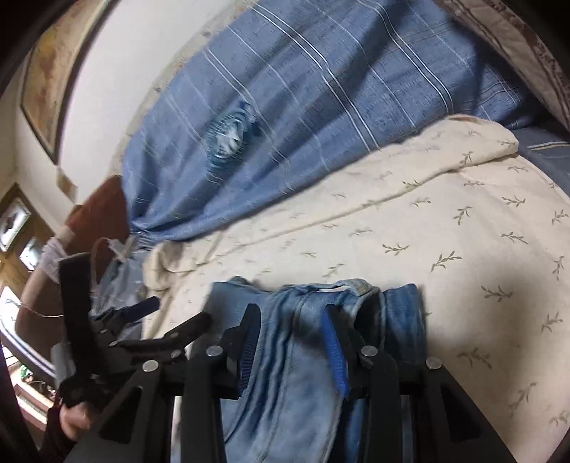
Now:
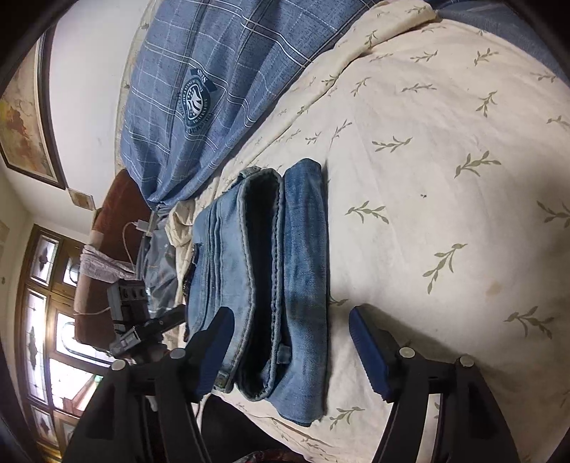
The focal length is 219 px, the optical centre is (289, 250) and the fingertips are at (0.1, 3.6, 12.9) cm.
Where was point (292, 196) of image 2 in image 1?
[402, 328]
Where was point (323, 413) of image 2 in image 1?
out of view
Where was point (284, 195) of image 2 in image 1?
[388, 323]
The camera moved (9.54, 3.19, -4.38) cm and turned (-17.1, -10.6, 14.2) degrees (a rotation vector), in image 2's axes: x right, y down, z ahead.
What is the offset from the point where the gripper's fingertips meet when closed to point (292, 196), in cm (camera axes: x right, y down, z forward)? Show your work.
Match in image 1: (402, 328)
Lens distortion: too large to triangulate
Estimated depth ≈ 15.2 cm
Right of the camera ≈ 0.2 cm
Down from the camera ≈ -3.9 cm
From the fingertips = (right, down, depth) - fingertips = (0.2, -3.9, 15.2) - (0.1, 3.6, 12.9) = (0.1, -7.5, 2.3) cm
Would closing now pinch that exact spot? no
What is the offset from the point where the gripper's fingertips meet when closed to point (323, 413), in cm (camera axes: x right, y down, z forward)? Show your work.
Match in image 1: out of view, so can't triangulate
Estimated depth ≈ 11.0 cm
Right of the camera ≈ 2.2 cm
Down from the camera ≈ 10.3 cm
From the fingertips = (right, down, depth) - fingertips = (2.2, 10.3, 11.0) - (0.1, 3.6, 12.9) = (2.1, 6.7, -1.9) cm
Would closing now pinch that exact spot? no
